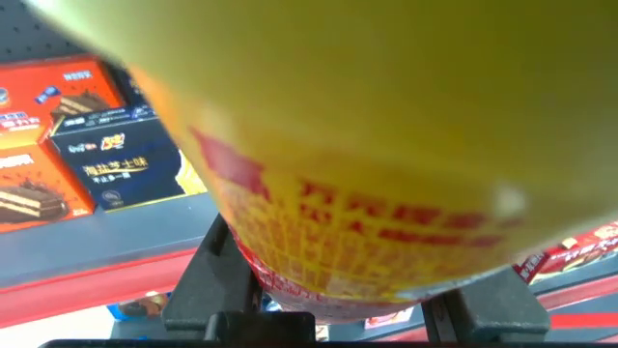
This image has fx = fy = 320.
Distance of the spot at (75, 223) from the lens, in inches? Roughly 13.1 inches from the viewpoint.
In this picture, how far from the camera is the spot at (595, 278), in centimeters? Somewhere near 71.0 centimeters.
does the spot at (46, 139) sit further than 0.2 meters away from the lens yes
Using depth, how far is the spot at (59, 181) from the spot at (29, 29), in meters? Estimated: 0.234 meters.
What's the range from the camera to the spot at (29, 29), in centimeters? 39.7 centimeters, roughly.
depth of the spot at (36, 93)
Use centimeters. It's about 40.6 centimeters away.
